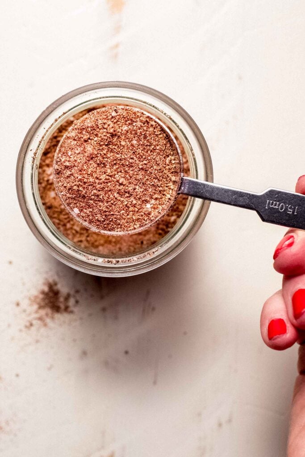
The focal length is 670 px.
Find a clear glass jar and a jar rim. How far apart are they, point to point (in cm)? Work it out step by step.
Clear glass jar: pixel (89, 101), depth ≈ 23.5 cm
Jar rim: pixel (112, 266), depth ≈ 23.4 cm
Offset in the image plane ≈ 5.8 cm
Depth offset = 23.5 - 23.4 = 0.1 cm
Total distance = √(offset in the image plane² + depth offset²) = √(5.8² + 0.1²) = 5.8 cm
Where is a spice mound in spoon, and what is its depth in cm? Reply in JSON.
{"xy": [117, 170], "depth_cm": 21.9}
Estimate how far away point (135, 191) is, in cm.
21.9
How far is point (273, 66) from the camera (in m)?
0.262
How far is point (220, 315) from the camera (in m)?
0.262
